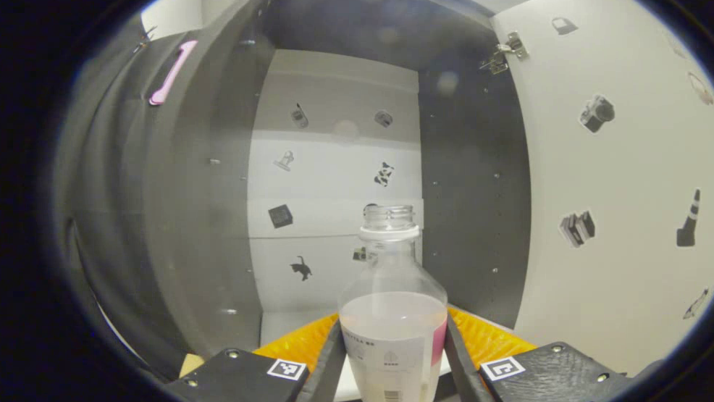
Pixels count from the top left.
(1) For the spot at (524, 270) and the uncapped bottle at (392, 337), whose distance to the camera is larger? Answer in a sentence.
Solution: Seen from the camera, of the spot at (524, 270) and the uncapped bottle at (392, 337) the further one is the spot at (524, 270).
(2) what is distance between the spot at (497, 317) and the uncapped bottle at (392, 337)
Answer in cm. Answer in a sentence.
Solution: The estimated distance from the uncapped bottle at (392, 337) to the spot at (497, 317) is 31.3 centimetres.
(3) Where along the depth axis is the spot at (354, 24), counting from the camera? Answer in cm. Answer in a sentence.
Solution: The range from the camera to the spot at (354, 24) is 30.6 centimetres.
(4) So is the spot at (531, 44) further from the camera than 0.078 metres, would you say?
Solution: yep
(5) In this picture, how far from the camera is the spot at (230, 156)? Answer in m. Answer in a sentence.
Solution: The spot at (230, 156) appears at a camera distance of 0.256 metres.
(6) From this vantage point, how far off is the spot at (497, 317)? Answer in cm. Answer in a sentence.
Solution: The spot at (497, 317) appears at a camera distance of 28.1 centimetres.
